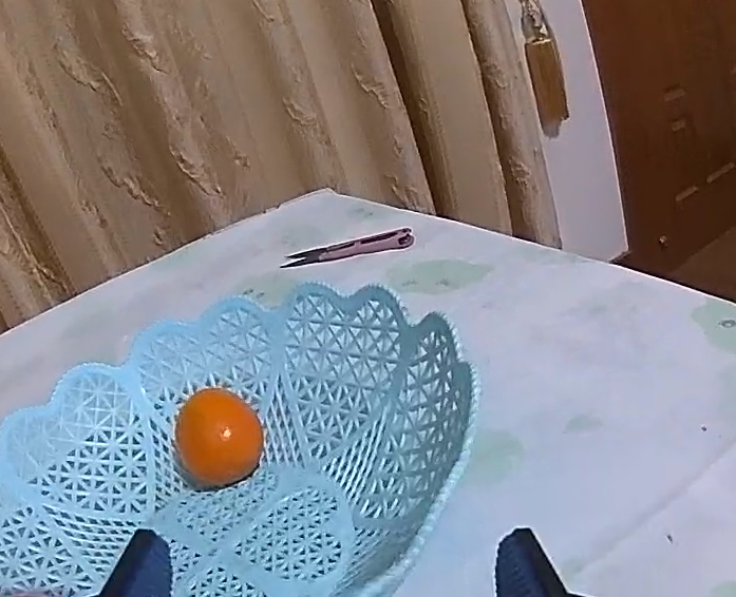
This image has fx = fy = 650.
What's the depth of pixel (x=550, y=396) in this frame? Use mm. 255 millimeters
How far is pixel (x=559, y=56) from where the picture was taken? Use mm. 1309 millimeters
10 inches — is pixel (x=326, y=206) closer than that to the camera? no
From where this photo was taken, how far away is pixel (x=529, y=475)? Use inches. 8.6 inches
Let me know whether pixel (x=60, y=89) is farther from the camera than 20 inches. yes
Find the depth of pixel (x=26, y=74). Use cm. 73.1 centimeters
